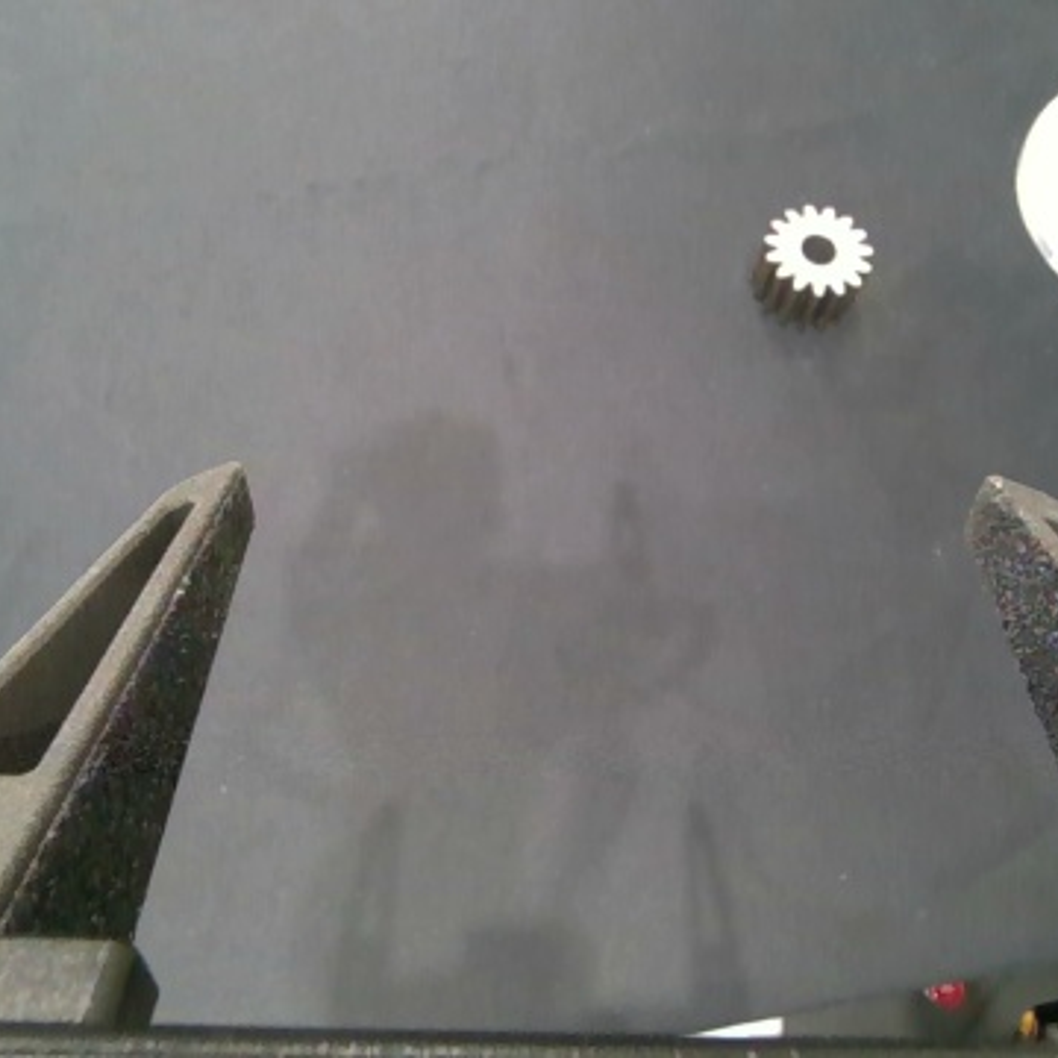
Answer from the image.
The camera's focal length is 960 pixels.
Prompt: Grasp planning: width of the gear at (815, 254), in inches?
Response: 1.6

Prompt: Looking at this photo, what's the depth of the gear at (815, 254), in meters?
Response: 0.390

